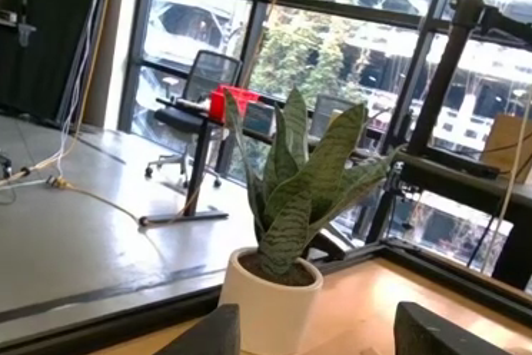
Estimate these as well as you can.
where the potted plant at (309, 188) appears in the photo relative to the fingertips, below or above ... above
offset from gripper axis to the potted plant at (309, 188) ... 0.03 m right / 0.04 m down
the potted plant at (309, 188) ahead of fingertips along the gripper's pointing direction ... 0.31 m
